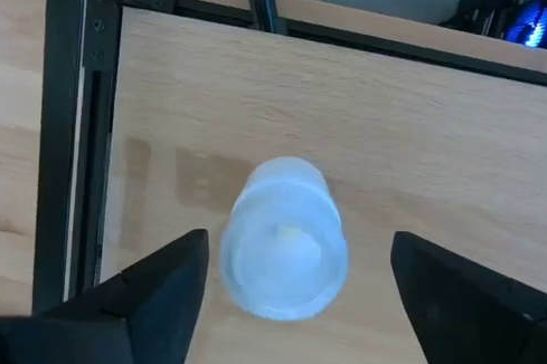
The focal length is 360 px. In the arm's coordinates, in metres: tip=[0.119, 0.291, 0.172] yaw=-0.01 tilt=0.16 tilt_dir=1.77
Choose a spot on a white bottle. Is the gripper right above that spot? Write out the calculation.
White bottle: at (283, 245)
Spot straight below the gripper: (301, 248)
Gap right in the picture: about -0.006 m
Gap up in the picture: about 0.009 m
Picture right, in the arm's axes = (cos(yaw), sin(yaw)) = (cos(-0.01), sin(-0.01)) = (1.000, -0.010)
Picture up, in the arm's axes = (-sin(yaw), cos(yaw)) = (0.010, 1.000)
Move = gap right * picture right + gap up * picture up = -0.006 * (1.000, -0.010) + 0.009 * (0.010, 1.000) = (-0.006, 0.009) m
New position = tip + move = (0.119, 0.291) + (-0.006, 0.009) = (0.113, 0.300) m
Distance to move = sqrt((-0.006)^2 + 0.009^2) = 0.011 m
Lined up (within 0.02 m)? 0.011 < 0.02, so yes
